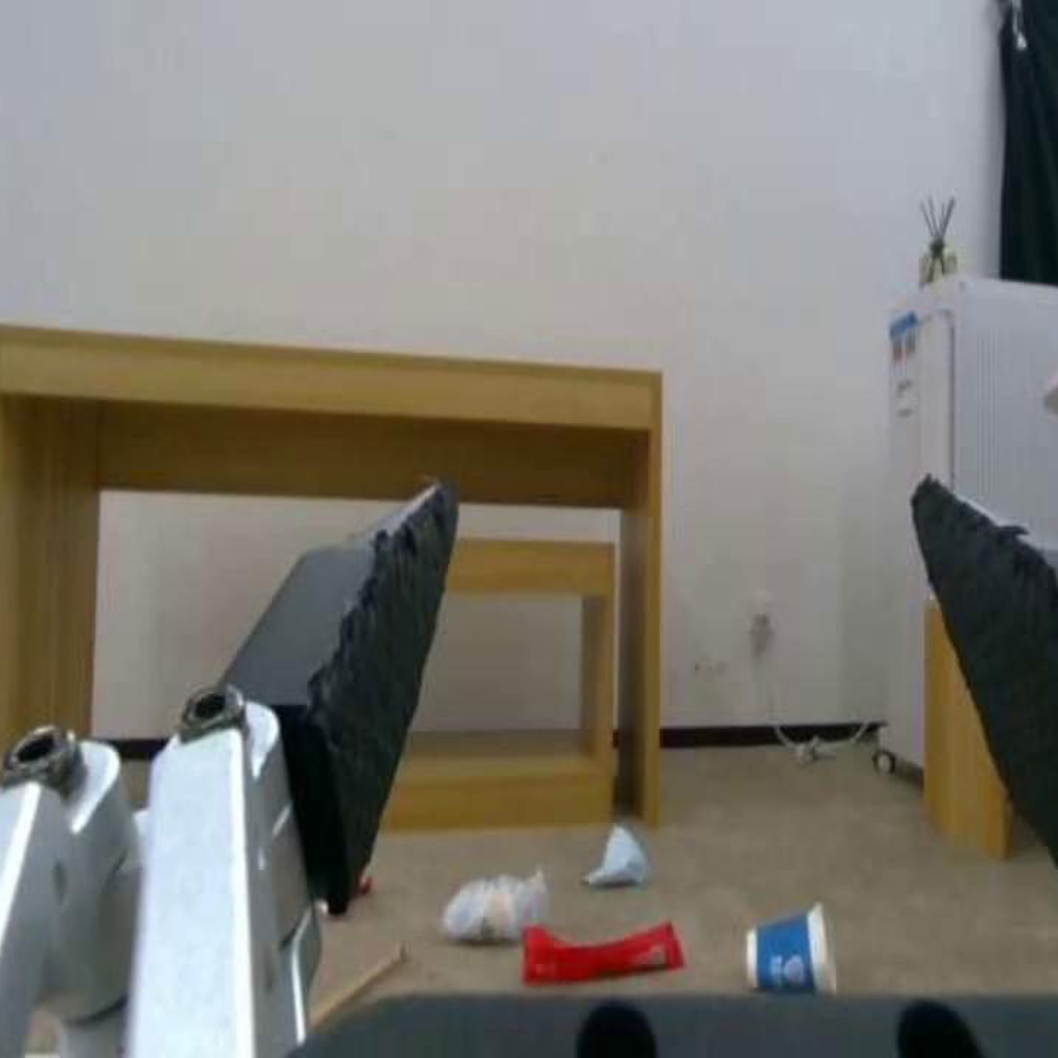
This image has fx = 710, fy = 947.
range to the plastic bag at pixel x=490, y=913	106.6 cm.
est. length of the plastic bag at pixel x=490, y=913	15.7 cm.
